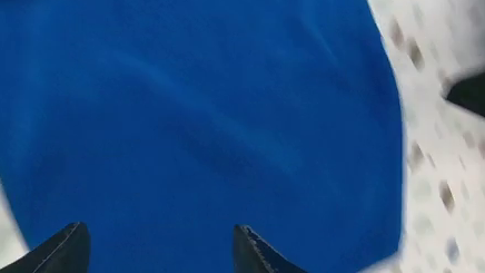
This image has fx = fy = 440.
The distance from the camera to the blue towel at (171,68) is 27.4 centimeters.
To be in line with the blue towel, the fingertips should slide 0.2 centimeters right.
